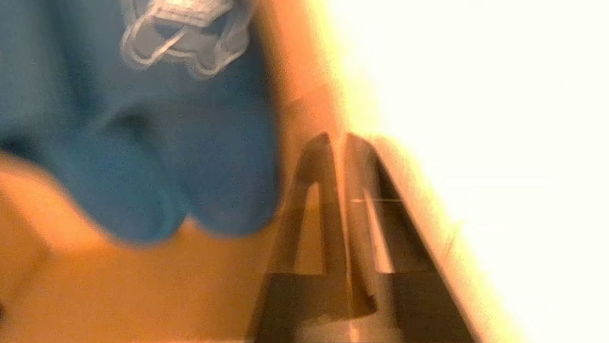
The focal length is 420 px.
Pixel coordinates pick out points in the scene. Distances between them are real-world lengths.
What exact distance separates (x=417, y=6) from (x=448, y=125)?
3.88 inches

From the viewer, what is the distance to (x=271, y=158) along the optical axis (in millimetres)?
307

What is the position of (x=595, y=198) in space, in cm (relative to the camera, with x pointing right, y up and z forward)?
(25.6, -2.4, 36.5)

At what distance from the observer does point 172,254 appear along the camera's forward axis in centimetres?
36.6

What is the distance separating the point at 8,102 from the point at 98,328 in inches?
6.96

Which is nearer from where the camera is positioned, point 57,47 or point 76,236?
point 57,47

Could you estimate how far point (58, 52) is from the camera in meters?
0.23

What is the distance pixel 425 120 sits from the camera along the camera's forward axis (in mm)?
329

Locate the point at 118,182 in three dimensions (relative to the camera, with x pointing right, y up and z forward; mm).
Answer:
(-149, -9, 330)

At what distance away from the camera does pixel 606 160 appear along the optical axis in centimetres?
34.3

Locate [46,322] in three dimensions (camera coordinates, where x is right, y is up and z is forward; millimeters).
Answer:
(-210, -123, 337)

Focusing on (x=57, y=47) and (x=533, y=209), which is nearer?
(x=57, y=47)

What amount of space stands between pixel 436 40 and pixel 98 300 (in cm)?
33.5

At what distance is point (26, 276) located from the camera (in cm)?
38.1

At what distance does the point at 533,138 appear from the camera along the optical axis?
1.097 feet

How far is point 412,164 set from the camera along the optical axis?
1.149ft

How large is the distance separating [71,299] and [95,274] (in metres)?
0.03

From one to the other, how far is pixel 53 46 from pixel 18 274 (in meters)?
0.25

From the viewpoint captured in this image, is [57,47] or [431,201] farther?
[431,201]

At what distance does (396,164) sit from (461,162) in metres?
0.06

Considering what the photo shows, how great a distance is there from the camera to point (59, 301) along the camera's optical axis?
0.35 metres
